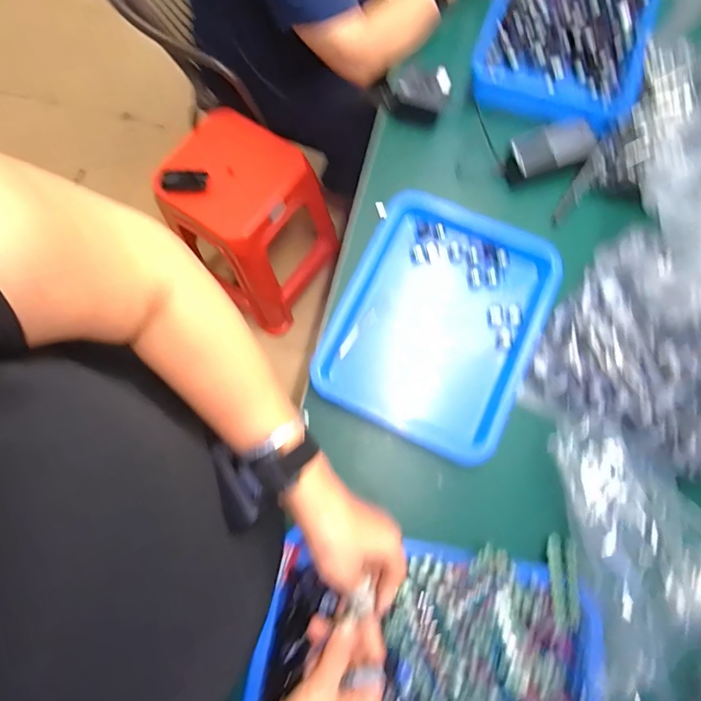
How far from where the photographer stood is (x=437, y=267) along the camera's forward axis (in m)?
0.639

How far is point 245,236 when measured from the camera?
986mm

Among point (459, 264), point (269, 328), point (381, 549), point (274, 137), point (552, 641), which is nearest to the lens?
point (381, 549)

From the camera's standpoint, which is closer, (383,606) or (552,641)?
(383,606)

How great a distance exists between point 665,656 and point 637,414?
262 millimetres

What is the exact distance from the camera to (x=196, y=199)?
3.250ft

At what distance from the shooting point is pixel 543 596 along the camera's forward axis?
1.643 ft

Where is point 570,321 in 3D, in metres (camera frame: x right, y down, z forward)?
(0.289, -0.038, 0.561)

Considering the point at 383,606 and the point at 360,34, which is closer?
the point at 383,606

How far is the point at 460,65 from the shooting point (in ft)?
2.378

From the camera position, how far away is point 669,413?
1.629 feet

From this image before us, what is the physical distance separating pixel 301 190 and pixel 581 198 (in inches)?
24.53

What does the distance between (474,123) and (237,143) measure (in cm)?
55.6

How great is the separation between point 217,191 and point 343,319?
59.6 centimetres

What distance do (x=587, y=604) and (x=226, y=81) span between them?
1257mm

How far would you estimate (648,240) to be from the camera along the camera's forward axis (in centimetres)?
54.1

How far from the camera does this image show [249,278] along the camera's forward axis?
1.109m

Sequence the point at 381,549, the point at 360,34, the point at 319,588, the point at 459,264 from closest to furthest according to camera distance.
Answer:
the point at 381,549, the point at 319,588, the point at 459,264, the point at 360,34

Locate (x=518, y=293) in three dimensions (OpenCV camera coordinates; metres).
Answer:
(0.243, -0.082, 0.619)

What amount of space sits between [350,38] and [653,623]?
0.934 meters

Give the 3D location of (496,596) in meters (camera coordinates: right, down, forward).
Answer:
(0.155, 0.261, 0.455)

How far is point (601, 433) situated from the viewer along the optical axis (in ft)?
1.704

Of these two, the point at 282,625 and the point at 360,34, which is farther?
the point at 360,34
